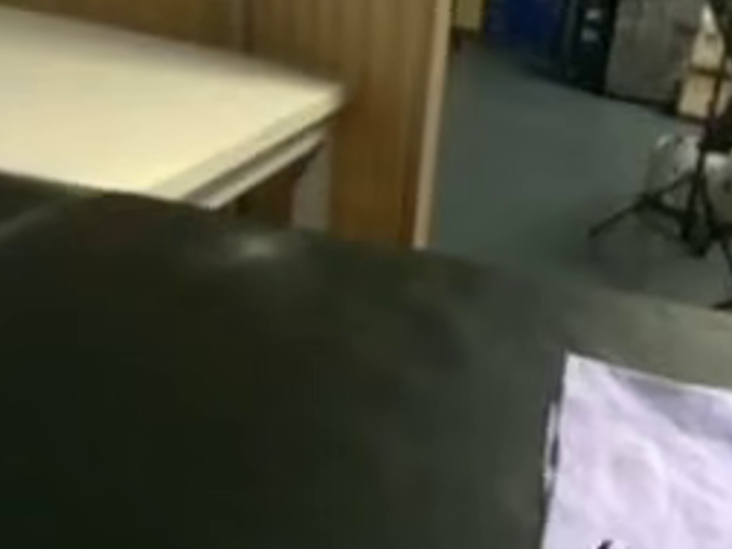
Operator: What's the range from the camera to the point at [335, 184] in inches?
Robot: 48.5
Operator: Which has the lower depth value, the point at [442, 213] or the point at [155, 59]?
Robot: point at [155, 59]
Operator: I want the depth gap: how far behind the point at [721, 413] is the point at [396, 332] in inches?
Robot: 3.0
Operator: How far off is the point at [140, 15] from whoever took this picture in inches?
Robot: 57.6
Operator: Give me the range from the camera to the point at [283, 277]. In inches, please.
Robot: 21.7
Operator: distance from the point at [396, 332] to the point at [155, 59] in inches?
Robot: 27.6
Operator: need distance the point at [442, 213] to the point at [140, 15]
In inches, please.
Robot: 82.0
